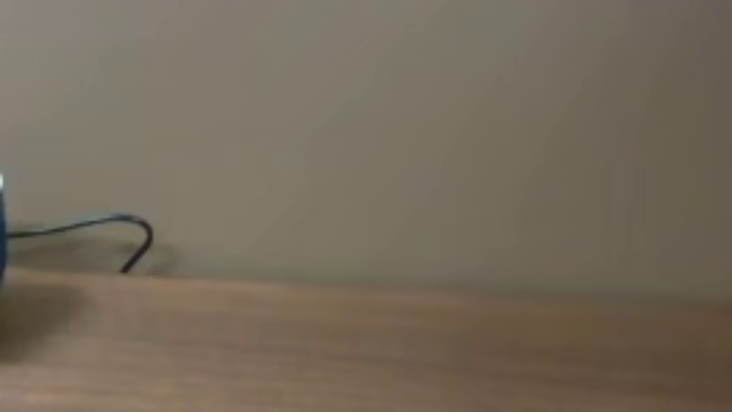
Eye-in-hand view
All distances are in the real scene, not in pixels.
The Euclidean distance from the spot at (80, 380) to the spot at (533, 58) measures 0.347 m.
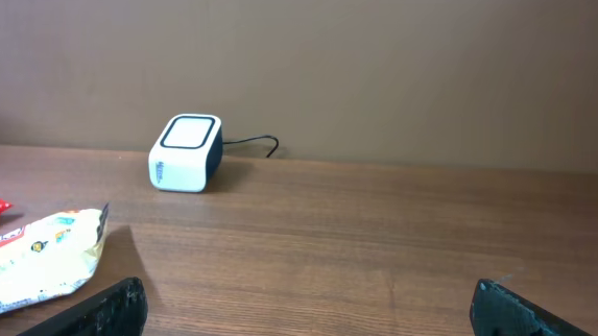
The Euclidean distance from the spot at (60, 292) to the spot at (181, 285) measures 0.107 m.
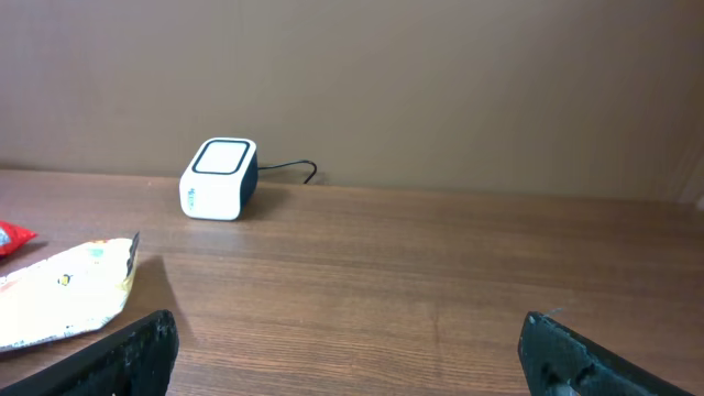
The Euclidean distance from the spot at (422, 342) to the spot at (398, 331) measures 0.024 m.
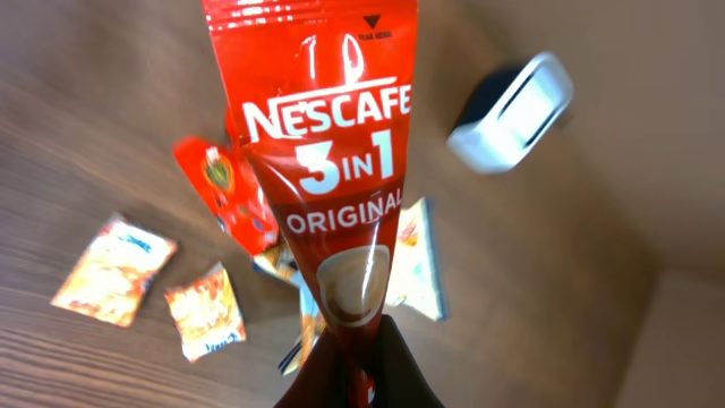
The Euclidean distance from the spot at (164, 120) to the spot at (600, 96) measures 0.530 m.
